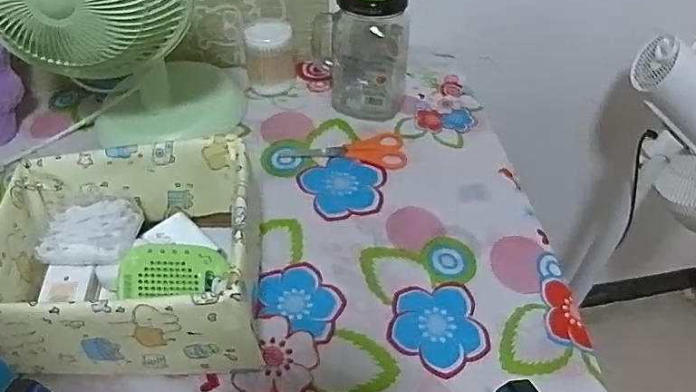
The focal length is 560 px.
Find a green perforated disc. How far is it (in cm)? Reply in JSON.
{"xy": [171, 269], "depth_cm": 41.1}
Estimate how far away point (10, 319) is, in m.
0.346
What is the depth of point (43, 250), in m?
0.427
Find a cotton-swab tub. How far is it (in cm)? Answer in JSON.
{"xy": [268, 55], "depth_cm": 60.0}
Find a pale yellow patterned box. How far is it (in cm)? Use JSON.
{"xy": [112, 332], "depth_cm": 35.2}
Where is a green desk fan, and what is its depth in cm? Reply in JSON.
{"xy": [85, 1], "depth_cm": 39.6}
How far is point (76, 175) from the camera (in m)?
0.445
